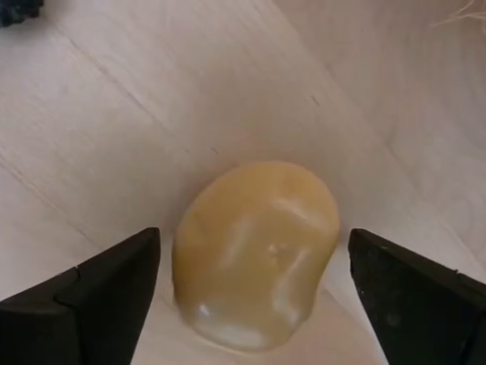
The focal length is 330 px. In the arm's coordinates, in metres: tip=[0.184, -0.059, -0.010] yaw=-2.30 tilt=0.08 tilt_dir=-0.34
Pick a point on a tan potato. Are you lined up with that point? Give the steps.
Tan potato: at (256, 241)
Spot straight below the gripper: (257, 243)
Offset right in the picture ≈ -0.002 m
Offset up in the picture ≈ 0.011 m
Picture right, in the arm's axes = (cos(yaw), sin(yaw)) = (cos(-2.30), sin(-2.30)) = (-0.666, -0.746)
Picture up, in the arm's axes = (-sin(yaw), cos(yaw)) = (0.746, -0.666)
Move = offset right * picture right + offset up * picture up = -0.002 * (-0.666, -0.746) + 0.011 * (0.746, -0.666) = (0.010, -0.006) m
New position = tip + move = (0.184, -0.059) + (0.010, -0.006) = (0.194, -0.065) m
Length of the move = sqrt(0.010^2 + (-0.006)^2) = 0.012 m
Lined up (within 0.02 m)? 0.012 < 0.02, so yes
